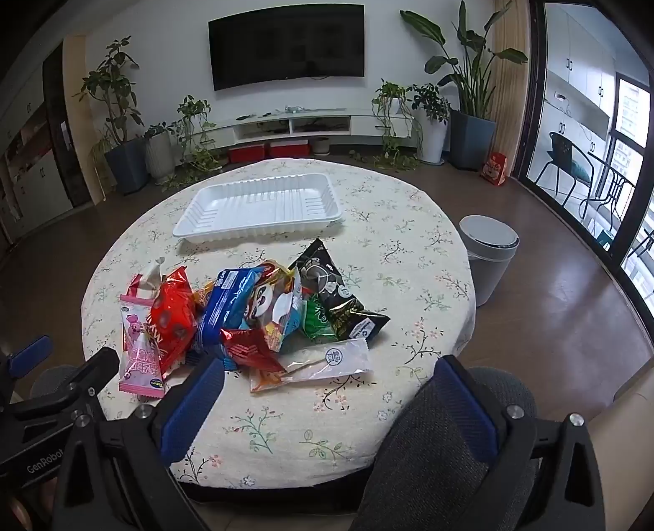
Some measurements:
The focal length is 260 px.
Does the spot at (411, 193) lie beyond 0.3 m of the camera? Yep
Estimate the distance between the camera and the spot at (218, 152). Roughly 1.99 m
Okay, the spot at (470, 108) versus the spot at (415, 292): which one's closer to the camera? The spot at (415, 292)
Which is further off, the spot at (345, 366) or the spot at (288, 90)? The spot at (288, 90)
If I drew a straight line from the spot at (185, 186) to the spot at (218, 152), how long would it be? Roughly 0.43 m
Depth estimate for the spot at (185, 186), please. Roughly 1.83 m
